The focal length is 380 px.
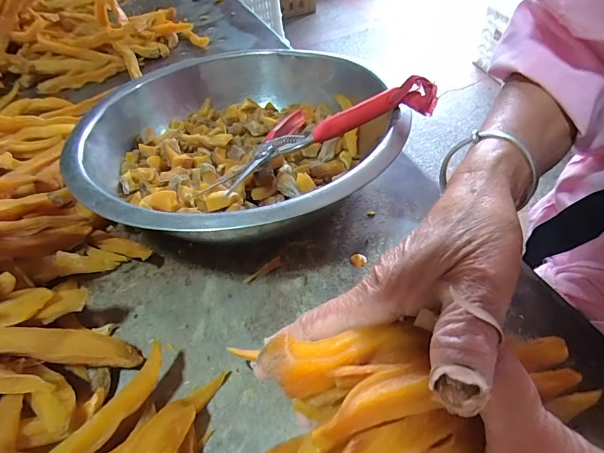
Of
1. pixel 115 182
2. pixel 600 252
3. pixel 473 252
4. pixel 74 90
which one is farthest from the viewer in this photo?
pixel 74 90

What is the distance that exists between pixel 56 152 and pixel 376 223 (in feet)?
1.11

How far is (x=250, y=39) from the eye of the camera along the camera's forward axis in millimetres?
667

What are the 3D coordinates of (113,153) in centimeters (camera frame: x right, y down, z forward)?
(-18.2, -7.1, 36.3)

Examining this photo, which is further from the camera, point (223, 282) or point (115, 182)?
point (115, 182)

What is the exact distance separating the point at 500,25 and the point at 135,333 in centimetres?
239.2

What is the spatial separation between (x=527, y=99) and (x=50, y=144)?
1.602ft

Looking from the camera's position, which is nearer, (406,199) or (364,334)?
(364,334)

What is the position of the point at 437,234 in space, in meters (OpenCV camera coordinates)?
(0.062, 0.004, 0.173)

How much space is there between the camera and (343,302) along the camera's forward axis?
0.17 m

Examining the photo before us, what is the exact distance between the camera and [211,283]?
31.1 cm

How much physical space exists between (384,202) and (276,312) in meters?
0.14

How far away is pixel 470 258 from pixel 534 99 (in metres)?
0.17

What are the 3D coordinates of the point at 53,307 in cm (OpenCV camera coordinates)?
(-17.1, 5.6, 25.9)

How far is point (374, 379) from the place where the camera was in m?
0.14

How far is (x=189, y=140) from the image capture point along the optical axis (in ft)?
1.23

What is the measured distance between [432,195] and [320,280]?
0.452 ft

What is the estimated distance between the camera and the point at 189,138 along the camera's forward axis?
375 millimetres

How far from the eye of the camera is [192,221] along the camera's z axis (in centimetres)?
23.6

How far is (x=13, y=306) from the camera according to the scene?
0.25m

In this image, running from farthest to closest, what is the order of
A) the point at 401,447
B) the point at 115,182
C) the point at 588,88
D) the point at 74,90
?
the point at 74,90 > the point at 115,182 > the point at 588,88 > the point at 401,447

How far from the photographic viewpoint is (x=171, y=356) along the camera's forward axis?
0.894 feet

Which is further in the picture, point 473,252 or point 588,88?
point 588,88
